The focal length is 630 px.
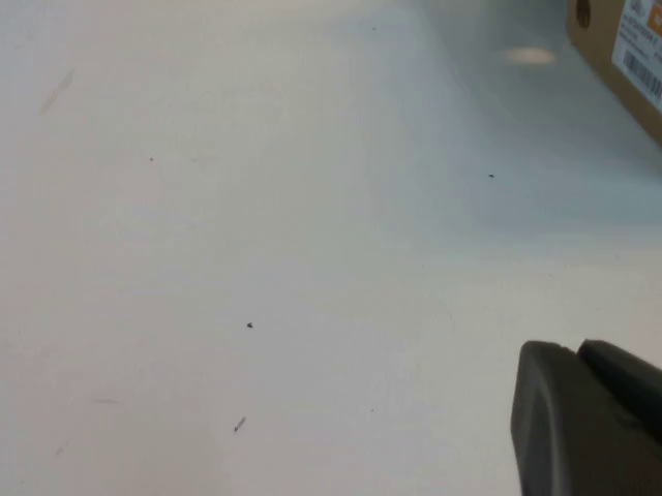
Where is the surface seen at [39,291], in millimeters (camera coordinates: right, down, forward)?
(-137, 14, 302)

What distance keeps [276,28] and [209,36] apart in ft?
0.18

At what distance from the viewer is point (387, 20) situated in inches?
20.79

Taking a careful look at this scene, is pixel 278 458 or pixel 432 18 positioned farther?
pixel 432 18

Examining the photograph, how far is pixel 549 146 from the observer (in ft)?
1.25

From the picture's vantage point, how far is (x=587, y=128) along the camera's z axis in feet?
1.29

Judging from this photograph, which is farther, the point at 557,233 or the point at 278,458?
the point at 557,233

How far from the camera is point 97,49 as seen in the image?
50.7 centimetres

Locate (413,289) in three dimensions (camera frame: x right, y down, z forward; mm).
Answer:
(40, 13, 294)

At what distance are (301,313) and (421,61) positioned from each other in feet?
0.87

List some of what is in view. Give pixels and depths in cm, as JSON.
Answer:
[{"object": "box", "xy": [621, 62], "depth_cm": 40.5}]

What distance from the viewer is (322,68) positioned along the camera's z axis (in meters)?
0.47

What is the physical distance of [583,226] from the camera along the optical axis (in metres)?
0.32

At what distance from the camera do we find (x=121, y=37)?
20.51 inches

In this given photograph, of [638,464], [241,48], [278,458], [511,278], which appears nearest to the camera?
[638,464]

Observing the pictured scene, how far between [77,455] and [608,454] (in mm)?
212

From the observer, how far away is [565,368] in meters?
0.10

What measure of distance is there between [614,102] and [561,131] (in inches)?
2.14
